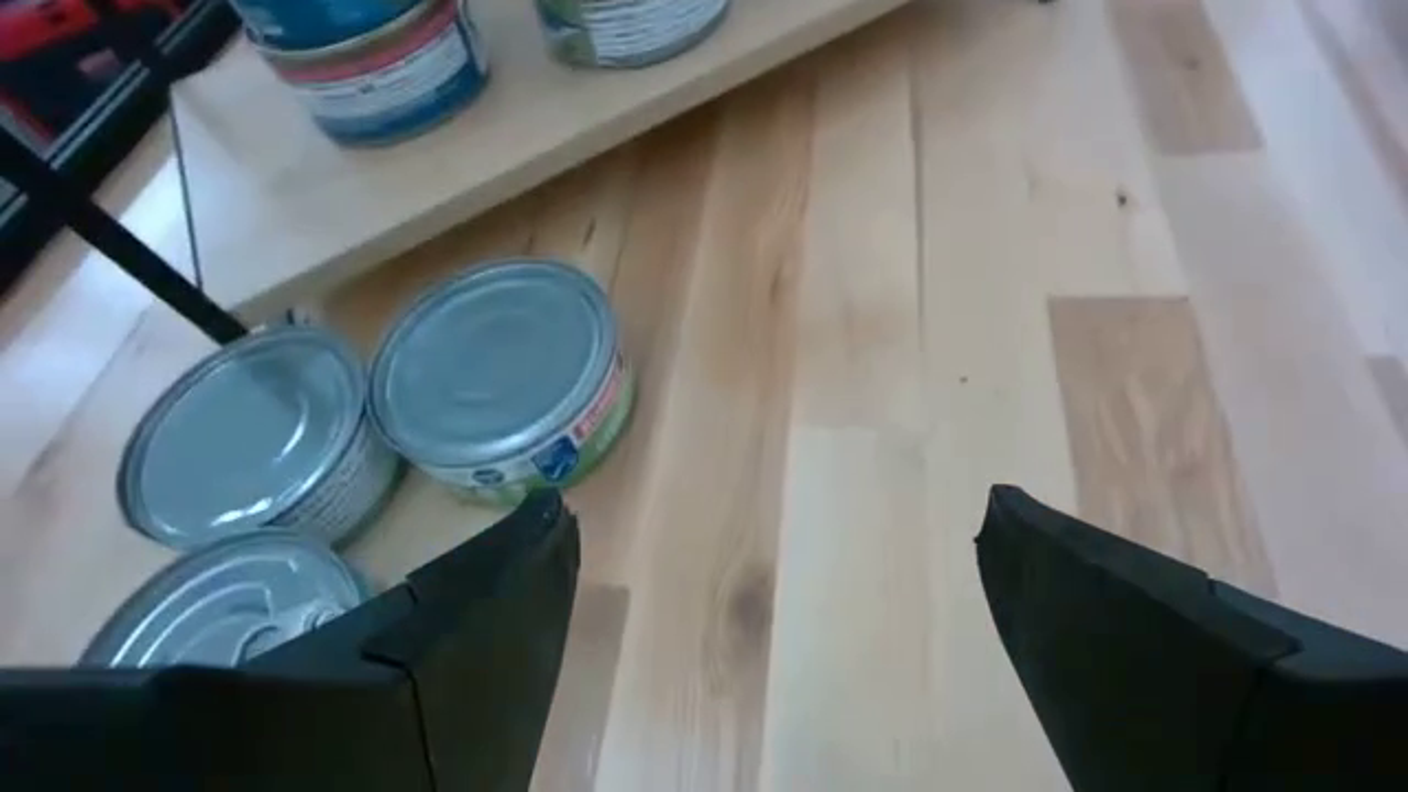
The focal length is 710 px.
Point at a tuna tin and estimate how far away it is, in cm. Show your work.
Location: (500, 375)
Opposite edges: (377, 425), (617, 344)
Size in the image = √((617 - 377)² + (425 - 344)²) = 253 px
Real size ≈ 8.1 cm
Distance = focal length × real size / size in the image = 710 × 8.1 / 253 = 22.7 cm
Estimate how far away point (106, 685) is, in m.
0.035
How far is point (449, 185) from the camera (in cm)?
27.2
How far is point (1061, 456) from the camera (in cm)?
21.5
